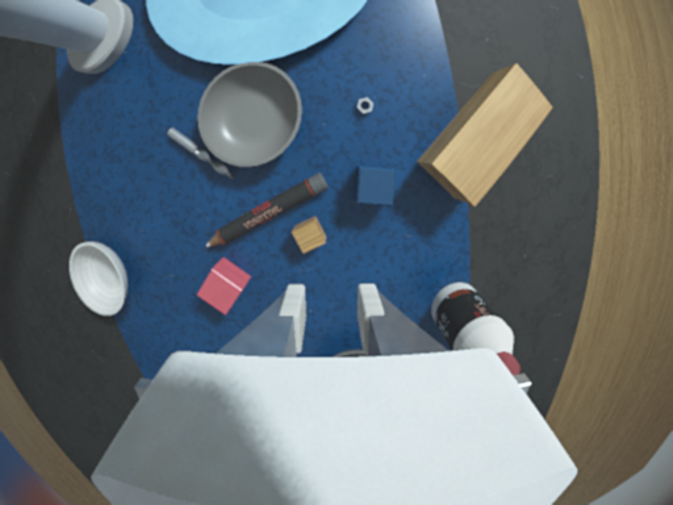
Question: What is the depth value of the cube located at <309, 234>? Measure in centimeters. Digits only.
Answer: 27.0

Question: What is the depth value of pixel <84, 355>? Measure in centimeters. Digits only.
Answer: 34.9

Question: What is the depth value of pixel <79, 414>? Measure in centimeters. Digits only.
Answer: 40.2

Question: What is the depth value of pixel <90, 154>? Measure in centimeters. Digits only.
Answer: 25.9

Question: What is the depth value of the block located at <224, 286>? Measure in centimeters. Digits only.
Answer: 27.2

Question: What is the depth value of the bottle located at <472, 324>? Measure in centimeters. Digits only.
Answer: 24.2

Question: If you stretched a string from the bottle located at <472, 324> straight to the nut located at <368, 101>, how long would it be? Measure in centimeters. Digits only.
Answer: 21.2

